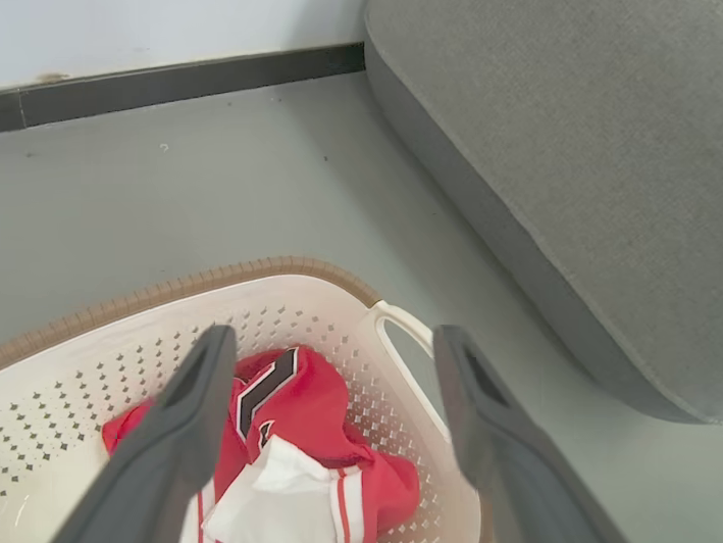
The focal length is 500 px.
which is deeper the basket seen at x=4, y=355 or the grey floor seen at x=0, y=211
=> grey floor
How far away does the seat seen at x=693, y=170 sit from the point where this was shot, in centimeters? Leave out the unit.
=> 36.5
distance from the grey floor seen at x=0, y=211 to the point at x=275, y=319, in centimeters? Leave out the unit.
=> 28.7
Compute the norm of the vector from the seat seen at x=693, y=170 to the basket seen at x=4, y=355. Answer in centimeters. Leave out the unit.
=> 45.2
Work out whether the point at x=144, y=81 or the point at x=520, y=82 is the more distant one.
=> point at x=144, y=81
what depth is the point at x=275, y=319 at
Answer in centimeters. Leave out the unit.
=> 36.5
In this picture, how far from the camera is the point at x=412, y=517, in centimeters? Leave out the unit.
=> 34.4
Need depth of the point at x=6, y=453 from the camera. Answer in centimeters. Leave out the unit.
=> 29.7
